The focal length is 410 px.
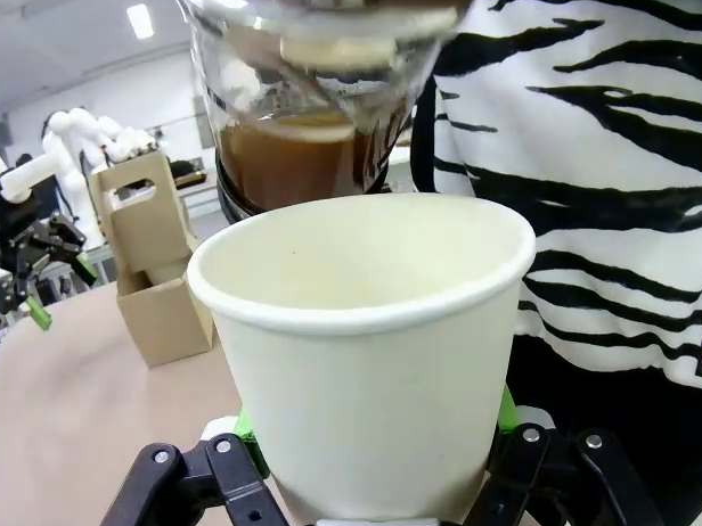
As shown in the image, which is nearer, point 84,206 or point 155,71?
point 84,206

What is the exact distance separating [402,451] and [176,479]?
58 millimetres

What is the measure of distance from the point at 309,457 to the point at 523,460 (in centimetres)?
5.0

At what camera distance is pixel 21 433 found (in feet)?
1.07

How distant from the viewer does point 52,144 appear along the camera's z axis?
1.65 metres

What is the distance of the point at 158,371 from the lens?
0.42 m

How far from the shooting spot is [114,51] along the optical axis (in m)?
4.28

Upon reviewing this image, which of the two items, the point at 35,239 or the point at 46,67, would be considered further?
the point at 46,67

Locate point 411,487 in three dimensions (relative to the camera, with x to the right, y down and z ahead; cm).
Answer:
(1.4, 5.0, 8.3)

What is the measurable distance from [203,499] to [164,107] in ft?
21.01

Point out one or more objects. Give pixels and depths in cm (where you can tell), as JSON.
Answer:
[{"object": "dark brown drink", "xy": [291, 161]}, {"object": "glass pitcher", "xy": [308, 92]}, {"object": "white paper cup", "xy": [365, 354]}, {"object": "brown cardboard carrier", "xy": [161, 288], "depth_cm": 40.3}]

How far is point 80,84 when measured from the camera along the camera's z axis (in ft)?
15.71

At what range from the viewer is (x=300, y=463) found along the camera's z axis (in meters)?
0.08

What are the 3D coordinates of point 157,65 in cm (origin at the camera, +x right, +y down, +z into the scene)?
(-284.1, -292.6, 519.7)

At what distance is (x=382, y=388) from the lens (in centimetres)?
6.9

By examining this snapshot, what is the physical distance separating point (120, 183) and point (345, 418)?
0.46 m

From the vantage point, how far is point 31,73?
3479mm

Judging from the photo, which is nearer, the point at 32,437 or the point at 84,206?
the point at 32,437
